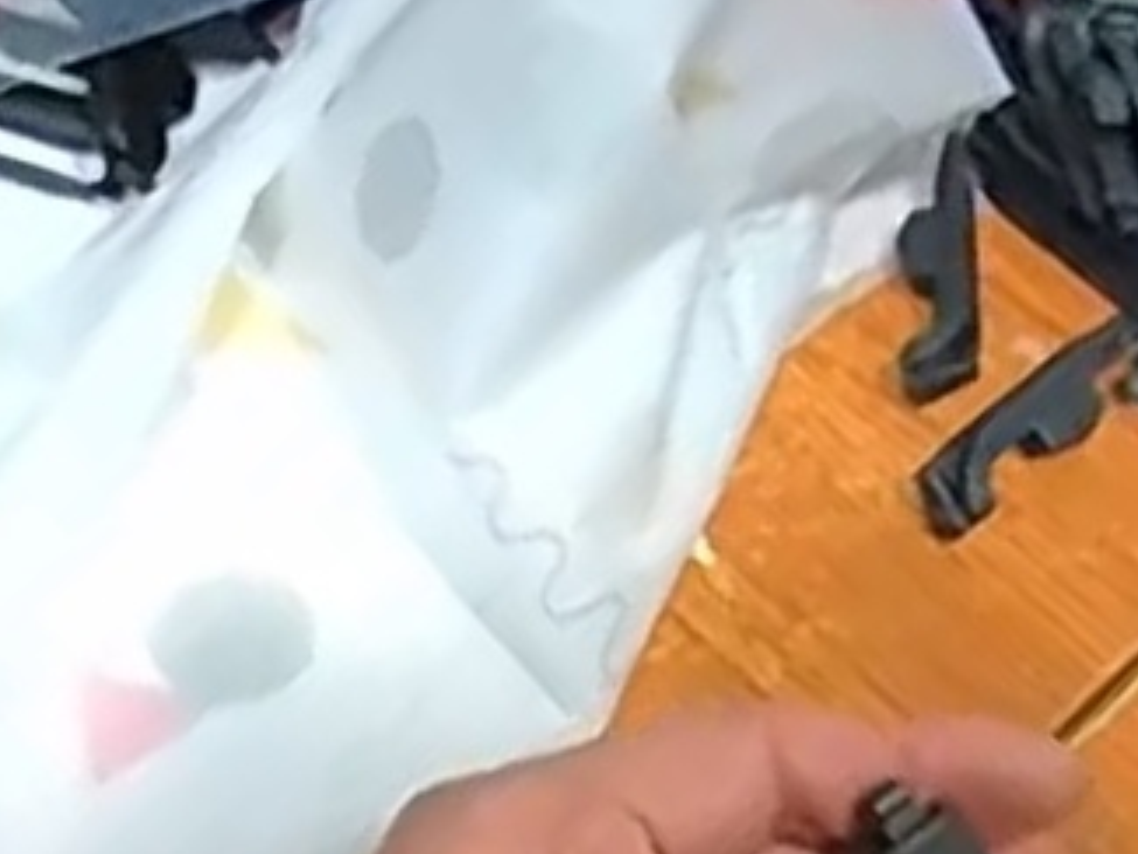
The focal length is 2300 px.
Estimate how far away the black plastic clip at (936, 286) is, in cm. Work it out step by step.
Endpoints: (947, 140), (952, 395)
Physical span ≈ 5.8 cm
Span in pixels = √((952 − 947)² + (395 − 140)²) = 255 px
Distance from the camera = focal length × physical span ÷ span in pixels = 2300 × 5.8 ÷ 255 = 52.3 cm
